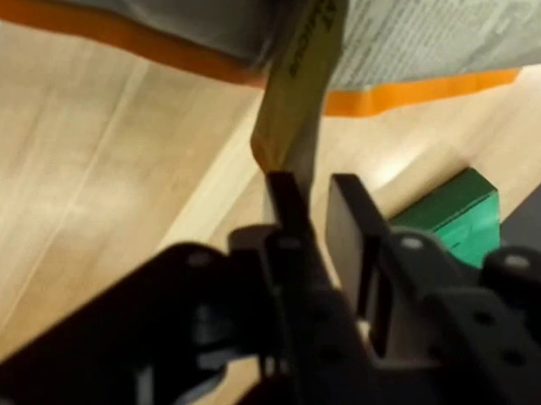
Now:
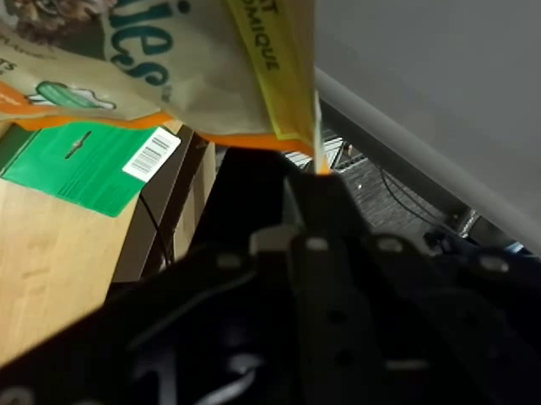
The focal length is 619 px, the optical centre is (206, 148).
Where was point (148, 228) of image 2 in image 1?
hidden
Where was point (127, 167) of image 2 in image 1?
hidden
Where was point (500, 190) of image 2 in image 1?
out of view
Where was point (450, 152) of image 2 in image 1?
out of view
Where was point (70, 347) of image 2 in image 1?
on the gripper
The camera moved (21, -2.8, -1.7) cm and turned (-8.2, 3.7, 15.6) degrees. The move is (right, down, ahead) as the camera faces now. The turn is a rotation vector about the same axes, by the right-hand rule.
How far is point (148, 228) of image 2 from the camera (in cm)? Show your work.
Same point in image 1: hidden, so can't triangulate
Depth by eye ≈ 171.5 cm
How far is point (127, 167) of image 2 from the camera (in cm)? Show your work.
Same point in image 1: hidden, so can't triangulate
Depth by eye ≈ 45.8 cm
